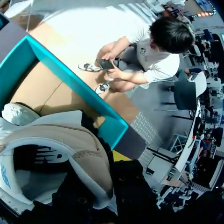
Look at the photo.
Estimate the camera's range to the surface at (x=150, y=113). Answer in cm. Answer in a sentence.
The camera is 167.1 centimeters from the surface at (x=150, y=113).
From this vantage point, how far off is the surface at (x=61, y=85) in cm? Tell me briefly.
Estimated at 28.9 centimeters.
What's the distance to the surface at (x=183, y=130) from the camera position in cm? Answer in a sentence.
That's 258.1 centimeters.
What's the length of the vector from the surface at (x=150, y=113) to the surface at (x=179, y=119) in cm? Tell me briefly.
About 135.4 centimeters.
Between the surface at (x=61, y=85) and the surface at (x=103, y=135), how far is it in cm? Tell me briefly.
approx 21.8 centimeters
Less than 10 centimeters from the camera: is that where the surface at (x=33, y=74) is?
No.
